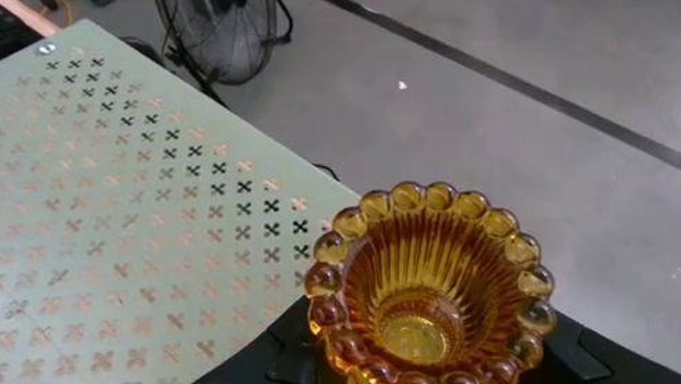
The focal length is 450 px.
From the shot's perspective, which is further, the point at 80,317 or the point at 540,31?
the point at 540,31

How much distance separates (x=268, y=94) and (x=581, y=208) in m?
1.103

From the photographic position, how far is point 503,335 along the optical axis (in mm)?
71

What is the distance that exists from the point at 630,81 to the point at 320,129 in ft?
3.816

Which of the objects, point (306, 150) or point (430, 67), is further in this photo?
point (430, 67)

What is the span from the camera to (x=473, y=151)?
4.754 ft

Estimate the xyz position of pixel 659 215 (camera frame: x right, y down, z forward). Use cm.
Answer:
(94.8, 6.9, 126.6)

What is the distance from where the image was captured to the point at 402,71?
1696 mm

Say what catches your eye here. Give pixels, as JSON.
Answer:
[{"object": "amber-yellow glass holder", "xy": [429, 302]}]

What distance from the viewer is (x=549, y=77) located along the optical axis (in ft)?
5.398

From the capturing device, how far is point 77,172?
0.204 m

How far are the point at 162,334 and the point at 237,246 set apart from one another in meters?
0.040

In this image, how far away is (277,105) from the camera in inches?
63.33

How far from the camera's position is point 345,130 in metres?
1.528

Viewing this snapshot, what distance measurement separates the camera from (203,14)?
1415 millimetres

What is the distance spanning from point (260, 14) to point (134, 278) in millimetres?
1609

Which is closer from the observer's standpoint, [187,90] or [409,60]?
[187,90]

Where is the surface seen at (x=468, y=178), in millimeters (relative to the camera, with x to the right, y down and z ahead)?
(400, -43, 1389)
